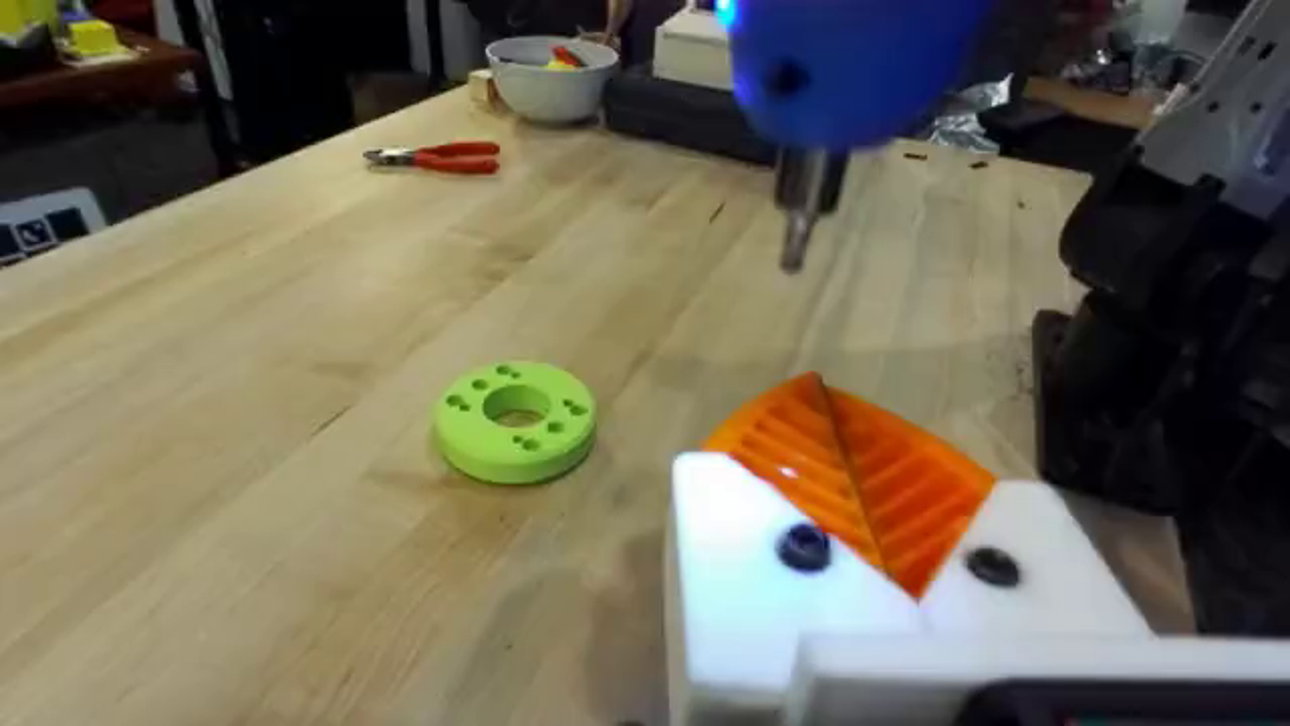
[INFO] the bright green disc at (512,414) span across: 9 centimetres
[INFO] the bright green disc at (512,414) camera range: 43 centimetres
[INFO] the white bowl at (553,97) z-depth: 82 centimetres
